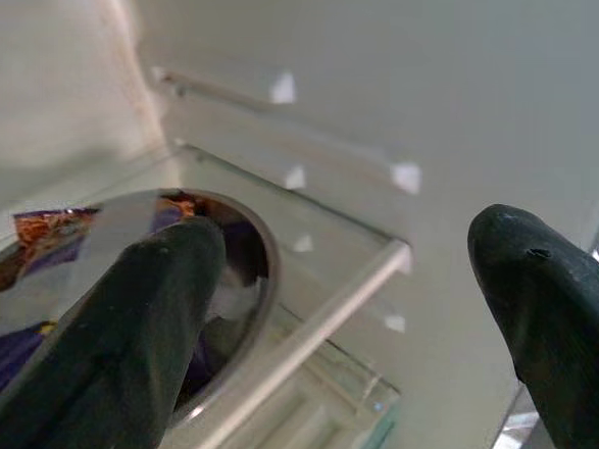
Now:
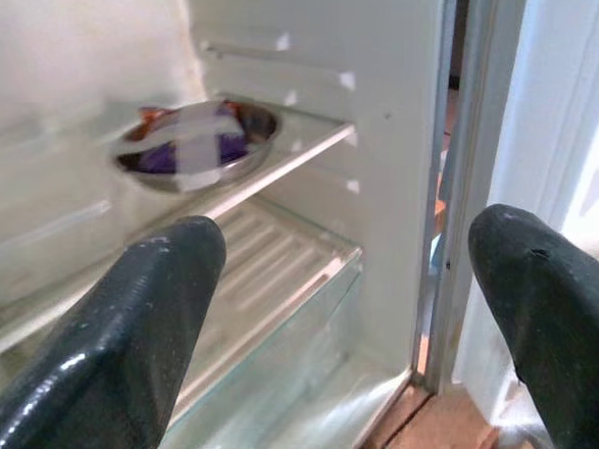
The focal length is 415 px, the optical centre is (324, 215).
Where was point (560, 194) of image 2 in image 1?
out of view
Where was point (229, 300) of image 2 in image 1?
out of view
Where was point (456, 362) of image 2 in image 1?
out of view
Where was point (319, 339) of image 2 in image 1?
out of view
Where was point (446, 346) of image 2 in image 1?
out of view
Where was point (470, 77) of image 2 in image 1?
hidden
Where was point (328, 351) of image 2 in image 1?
out of view
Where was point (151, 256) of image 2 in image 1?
on the gripper
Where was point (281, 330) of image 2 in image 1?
out of view
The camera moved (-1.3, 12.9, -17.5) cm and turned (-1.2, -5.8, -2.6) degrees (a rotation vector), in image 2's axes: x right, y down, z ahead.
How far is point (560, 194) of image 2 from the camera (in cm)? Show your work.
Same point in image 1: out of view, so can't triangulate
Depth by eye ≈ 36.6 cm
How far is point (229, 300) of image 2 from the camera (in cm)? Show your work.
Same point in image 1: out of view, so can't triangulate
Depth by eye ≈ 45.0 cm
